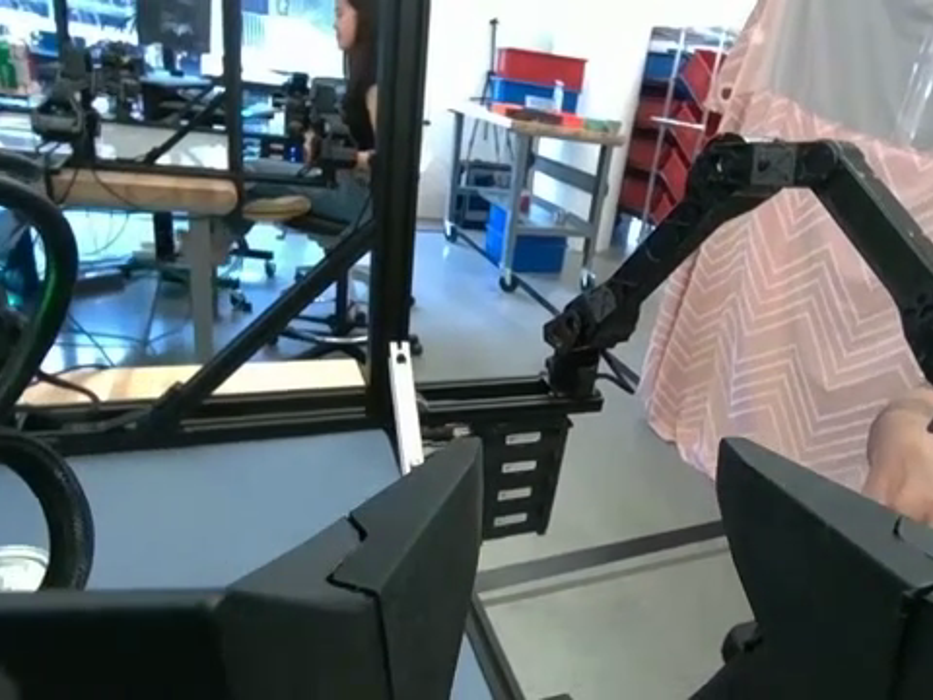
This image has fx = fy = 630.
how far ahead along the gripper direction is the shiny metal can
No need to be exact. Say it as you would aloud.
Sixteen centimetres
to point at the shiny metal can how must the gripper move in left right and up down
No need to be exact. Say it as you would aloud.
Left by twenty-eight centimetres and down by fifteen centimetres
